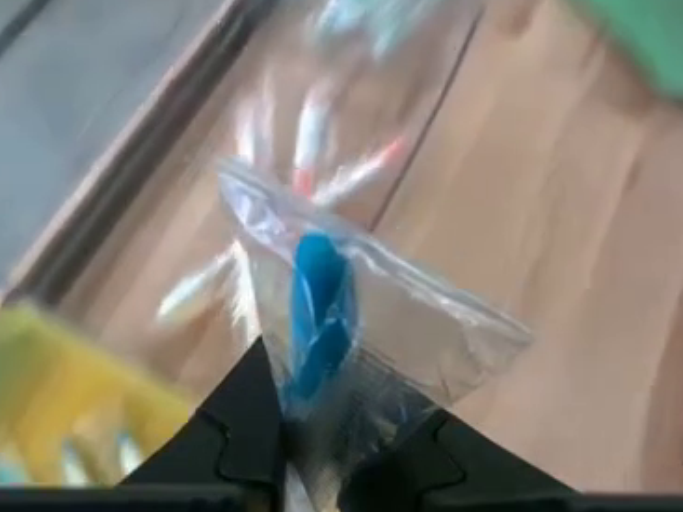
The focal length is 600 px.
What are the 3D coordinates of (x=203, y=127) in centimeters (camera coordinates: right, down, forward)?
(-9.7, -9.0, 41.5)

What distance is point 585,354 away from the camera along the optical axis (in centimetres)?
33.1

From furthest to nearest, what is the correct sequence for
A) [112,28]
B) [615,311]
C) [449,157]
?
[112,28] > [449,157] > [615,311]

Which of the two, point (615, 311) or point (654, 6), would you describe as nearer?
point (615, 311)

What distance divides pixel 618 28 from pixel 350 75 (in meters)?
0.177

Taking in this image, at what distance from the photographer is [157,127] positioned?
40.2 centimetres

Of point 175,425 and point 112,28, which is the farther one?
point 112,28

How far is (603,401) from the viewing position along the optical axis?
0.318 metres

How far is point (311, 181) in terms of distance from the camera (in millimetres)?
379

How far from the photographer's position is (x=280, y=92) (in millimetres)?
427

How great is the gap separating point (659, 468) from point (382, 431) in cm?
27.8

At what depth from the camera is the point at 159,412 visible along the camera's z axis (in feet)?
1.016

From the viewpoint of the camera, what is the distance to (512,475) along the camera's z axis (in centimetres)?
6.4

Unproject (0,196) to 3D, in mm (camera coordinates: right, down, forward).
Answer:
(-887, -157, 1459)

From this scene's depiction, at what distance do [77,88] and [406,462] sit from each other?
71.52 inches

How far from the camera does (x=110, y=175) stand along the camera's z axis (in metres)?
0.380

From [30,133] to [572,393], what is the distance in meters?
1.631
